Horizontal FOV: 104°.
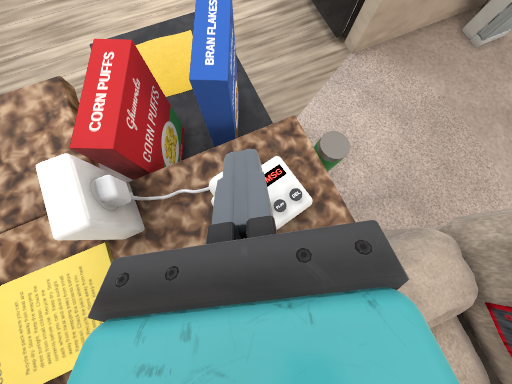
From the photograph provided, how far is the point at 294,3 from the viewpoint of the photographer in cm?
165.7

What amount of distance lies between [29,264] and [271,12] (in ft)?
6.937

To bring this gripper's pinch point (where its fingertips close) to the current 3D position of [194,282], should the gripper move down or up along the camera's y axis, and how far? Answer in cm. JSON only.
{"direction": "down", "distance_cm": 4.0}

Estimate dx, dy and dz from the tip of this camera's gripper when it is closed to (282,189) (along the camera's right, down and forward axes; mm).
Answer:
(52, 8, 213)

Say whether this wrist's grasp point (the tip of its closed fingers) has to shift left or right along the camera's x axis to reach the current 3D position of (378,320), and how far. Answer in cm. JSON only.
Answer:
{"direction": "right", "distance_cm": 3.5}

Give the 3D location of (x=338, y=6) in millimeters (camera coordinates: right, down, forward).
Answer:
(585, -1316, 1406)

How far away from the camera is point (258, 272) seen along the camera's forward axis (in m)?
0.060

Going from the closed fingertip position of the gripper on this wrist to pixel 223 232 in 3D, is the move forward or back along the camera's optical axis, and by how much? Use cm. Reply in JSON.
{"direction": "back", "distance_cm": 5.2}

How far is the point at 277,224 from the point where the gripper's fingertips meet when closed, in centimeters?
21.5

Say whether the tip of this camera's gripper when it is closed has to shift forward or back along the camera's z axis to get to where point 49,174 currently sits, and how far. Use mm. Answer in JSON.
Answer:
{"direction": "forward", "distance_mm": 103}

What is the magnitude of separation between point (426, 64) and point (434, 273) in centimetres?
174.6

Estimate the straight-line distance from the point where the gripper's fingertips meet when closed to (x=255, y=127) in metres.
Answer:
0.493

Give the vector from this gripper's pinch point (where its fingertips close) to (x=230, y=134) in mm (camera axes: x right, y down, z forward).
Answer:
(-54, -123, 336)

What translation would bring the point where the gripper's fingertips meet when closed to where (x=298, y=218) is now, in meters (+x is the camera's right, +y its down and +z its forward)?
(0.084, 0.061, 0.233)

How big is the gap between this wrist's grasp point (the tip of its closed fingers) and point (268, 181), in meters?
0.216

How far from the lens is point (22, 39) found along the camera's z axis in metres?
1.477

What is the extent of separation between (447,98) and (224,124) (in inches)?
76.63

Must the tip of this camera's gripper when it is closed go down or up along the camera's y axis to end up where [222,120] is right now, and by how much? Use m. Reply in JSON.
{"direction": "up", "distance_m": 0.136}

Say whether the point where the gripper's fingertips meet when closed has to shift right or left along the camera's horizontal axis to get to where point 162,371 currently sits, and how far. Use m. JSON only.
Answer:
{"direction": "left", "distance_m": 0.017}

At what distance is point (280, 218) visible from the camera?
0.332 meters
